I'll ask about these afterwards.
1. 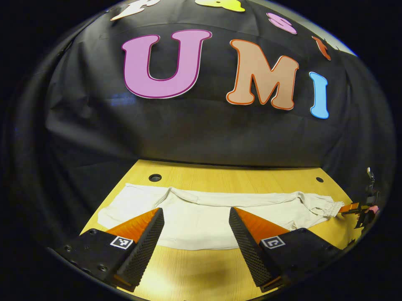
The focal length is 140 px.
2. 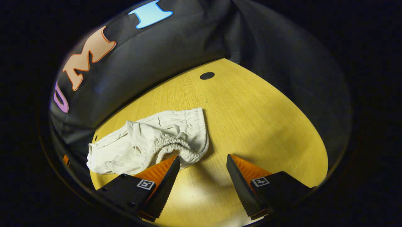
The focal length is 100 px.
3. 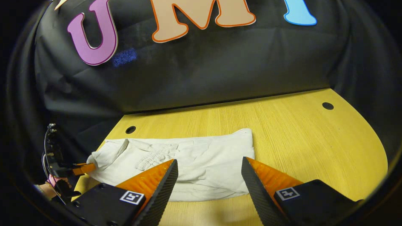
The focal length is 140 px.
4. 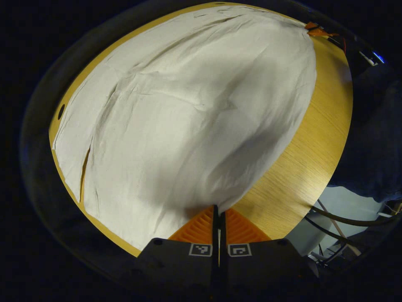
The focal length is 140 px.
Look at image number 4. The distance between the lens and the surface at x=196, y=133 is 0.147 m.
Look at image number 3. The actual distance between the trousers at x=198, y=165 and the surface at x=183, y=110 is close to 0.327 m.
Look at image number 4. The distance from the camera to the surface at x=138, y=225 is 0.166 m.
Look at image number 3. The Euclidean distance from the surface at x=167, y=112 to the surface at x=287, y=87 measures 0.551 m.
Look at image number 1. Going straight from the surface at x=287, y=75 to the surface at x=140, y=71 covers 0.509 m.
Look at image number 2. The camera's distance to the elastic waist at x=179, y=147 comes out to 0.143 m.
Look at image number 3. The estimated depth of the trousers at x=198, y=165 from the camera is 0.354 m.
